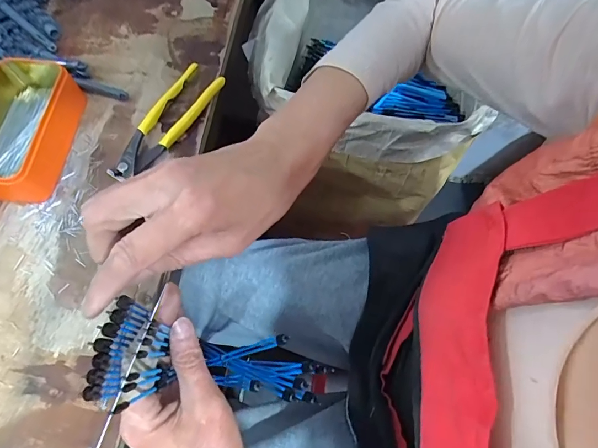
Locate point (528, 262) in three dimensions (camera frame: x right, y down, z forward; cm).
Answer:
(13.3, 2.3, 22.1)

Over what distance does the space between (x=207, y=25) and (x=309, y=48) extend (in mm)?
326

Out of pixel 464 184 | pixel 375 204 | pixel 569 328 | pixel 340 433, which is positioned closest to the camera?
pixel 569 328

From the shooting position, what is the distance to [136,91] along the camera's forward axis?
0.44 metres

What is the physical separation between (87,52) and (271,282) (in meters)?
0.36

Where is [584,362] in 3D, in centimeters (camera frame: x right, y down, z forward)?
(14.6, 7.1, 19.4)

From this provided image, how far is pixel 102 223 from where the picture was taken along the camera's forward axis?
206mm

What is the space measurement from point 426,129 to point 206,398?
398mm

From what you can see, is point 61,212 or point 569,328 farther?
point 61,212

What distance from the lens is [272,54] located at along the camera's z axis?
1.626ft

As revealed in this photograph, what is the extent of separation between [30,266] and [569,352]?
0.44 m

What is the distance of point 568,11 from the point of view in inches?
9.33

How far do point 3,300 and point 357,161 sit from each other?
44.0cm

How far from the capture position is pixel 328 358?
0.49 meters

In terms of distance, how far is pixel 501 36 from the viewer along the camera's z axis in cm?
28.3

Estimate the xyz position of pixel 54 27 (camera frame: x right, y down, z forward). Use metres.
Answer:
(-0.291, -0.234, 0.454)

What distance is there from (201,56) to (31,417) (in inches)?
16.00

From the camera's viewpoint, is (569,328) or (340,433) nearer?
(569,328)

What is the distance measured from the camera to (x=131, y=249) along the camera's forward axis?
0.20m

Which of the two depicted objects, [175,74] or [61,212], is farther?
[175,74]

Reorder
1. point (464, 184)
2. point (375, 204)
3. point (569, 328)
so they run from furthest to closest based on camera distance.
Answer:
point (464, 184) > point (375, 204) > point (569, 328)

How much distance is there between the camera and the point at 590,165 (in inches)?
7.78

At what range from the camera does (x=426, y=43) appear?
34.0 cm
